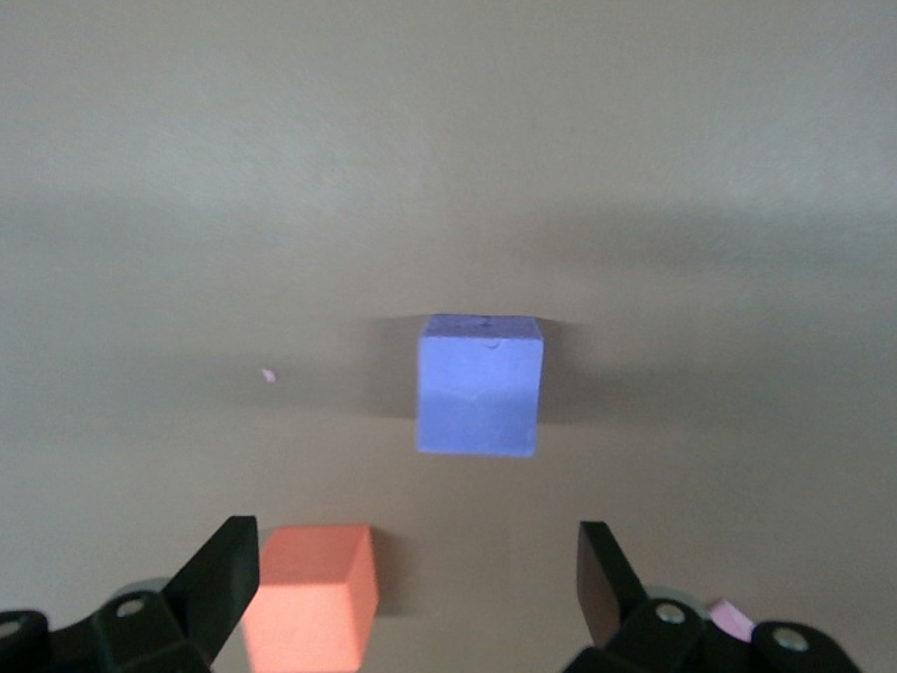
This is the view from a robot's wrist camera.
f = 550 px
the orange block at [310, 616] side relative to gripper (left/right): left
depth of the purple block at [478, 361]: 0.262 m
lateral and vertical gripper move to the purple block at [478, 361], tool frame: 0.022 m to the right, 0.045 m up
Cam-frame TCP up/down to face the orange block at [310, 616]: down
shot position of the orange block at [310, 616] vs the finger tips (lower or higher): lower
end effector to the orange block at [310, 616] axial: 0.129 m
